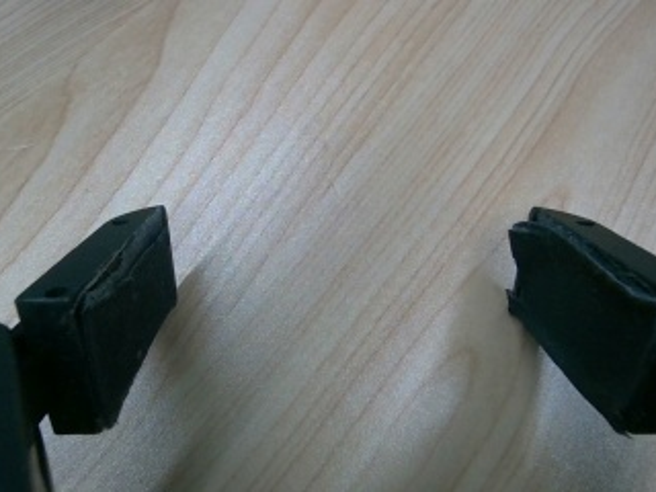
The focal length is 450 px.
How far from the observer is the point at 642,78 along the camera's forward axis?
13.2 centimetres

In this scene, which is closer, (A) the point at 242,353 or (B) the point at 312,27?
(A) the point at 242,353

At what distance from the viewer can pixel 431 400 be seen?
0.09m

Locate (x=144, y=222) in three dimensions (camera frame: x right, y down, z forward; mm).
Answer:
(-35, -4, 82)

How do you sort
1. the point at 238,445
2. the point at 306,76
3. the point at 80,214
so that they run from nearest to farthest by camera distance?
the point at 238,445 → the point at 80,214 → the point at 306,76

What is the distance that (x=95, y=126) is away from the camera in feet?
0.39

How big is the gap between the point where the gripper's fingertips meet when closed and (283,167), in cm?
2.9

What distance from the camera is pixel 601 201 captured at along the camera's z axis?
114mm

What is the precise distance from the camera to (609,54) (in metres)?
0.14

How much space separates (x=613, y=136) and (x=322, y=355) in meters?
0.10

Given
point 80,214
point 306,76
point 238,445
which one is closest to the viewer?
point 238,445

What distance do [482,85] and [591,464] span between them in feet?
0.32

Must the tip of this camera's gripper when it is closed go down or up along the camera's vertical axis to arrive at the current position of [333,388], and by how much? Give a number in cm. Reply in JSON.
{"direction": "down", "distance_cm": 2.8}

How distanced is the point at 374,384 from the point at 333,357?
0.033 feet

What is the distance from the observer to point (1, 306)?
9.8cm

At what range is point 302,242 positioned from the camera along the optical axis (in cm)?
10.7

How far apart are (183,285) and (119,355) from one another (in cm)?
3.2

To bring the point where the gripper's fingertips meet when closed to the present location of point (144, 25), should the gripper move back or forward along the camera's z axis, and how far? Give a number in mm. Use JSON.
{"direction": "forward", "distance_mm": 24}

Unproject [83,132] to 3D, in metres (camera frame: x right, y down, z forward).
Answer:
(-0.067, -0.031, 0.119)

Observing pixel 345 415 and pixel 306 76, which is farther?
pixel 306 76

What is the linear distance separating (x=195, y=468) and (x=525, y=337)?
7.5 cm

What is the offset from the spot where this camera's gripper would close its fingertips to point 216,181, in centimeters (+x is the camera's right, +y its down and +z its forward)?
(-3.5, -1.9, 0.1)

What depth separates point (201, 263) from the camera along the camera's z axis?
0.10 metres

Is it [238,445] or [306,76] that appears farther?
[306,76]

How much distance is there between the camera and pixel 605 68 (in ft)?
0.44

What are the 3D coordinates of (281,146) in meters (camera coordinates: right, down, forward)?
(-0.012, -0.026, 0.118)

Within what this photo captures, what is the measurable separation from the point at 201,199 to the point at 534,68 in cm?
10.3
